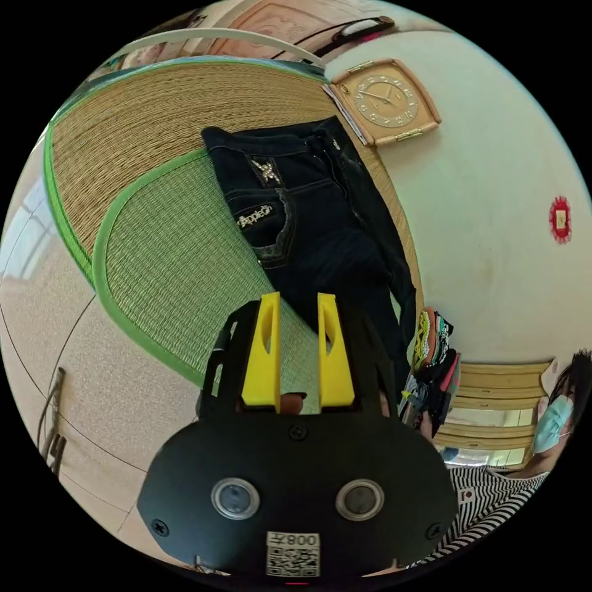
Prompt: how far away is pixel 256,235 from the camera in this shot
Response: 25 cm

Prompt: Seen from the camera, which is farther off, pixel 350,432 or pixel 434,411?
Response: pixel 434,411

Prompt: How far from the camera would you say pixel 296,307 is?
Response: 32 cm

